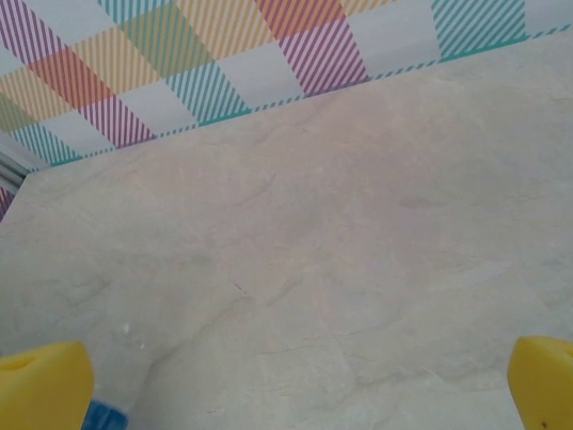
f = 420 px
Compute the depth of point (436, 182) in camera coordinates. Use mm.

The camera is 389 mm from point (436, 182).

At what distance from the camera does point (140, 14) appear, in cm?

Estimated at 48.7 cm.

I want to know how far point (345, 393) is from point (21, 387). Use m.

Estimated: 0.293 m.

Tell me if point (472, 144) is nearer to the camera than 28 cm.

no

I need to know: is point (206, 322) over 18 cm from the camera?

yes

